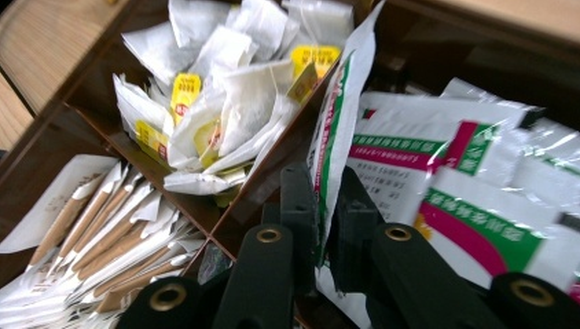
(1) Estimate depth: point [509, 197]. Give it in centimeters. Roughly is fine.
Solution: 10 cm
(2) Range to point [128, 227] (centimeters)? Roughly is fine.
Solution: 15 cm
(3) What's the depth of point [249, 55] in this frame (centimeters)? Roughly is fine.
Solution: 15 cm
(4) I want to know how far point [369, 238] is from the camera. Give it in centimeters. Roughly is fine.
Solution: 7 cm
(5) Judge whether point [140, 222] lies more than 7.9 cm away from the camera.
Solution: yes
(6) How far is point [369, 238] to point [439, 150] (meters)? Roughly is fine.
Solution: 0.06 m
